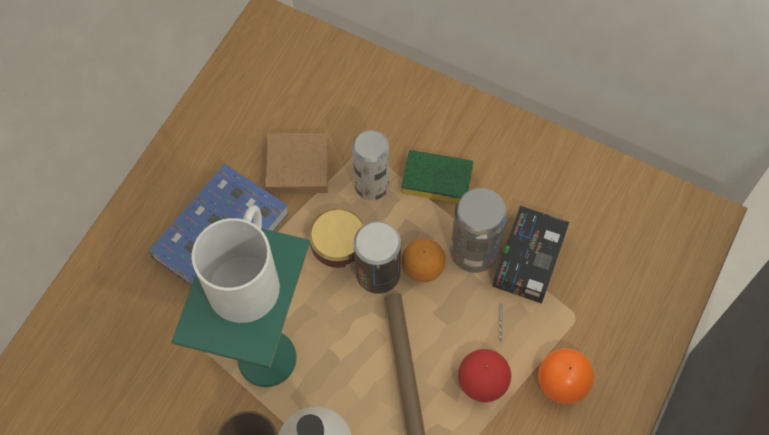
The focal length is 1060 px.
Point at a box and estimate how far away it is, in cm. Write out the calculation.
Location: (530, 254)
Opposite edges: (516, 295), (543, 214)
Size in pixels = √((543 − 516)² + (295 − 214)²) = 85 px
Real size ≈ 12.8 cm
Distance = focal length × real size / size in pixels = 1060 × 12.8 / 85 = 159.6 cm
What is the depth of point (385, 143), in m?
1.518
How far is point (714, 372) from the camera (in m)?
1.751
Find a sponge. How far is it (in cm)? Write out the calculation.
Location: (436, 176)
Opposite edges: (405, 171), (469, 182)
Size in pixels = √((469 − 405)² + (182 − 171)²) = 65 px
Real size ≈ 9.9 cm
Distance = focal length × real size / size in pixels = 1060 × 9.9 / 65 = 161.4 cm
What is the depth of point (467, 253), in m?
1.513
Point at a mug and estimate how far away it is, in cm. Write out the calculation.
Location: (236, 265)
Opposite edges: (222, 220), (249, 321)
Size in pixels = √((249 − 222)² + (321 − 220)²) = 105 px
Real size ≈ 12.7 cm
Distance = focal length × real size / size in pixels = 1060 × 12.7 / 105 = 128.2 cm
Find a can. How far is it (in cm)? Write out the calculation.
Location: (377, 256)
Opposite edges: (355, 257), (400, 257)
Size in pixels = 400 − 355 = 45 px
Real size ≈ 6.2 cm
Distance = focal length × real size / size in pixels = 1060 × 6.2 / 45 = 146.0 cm
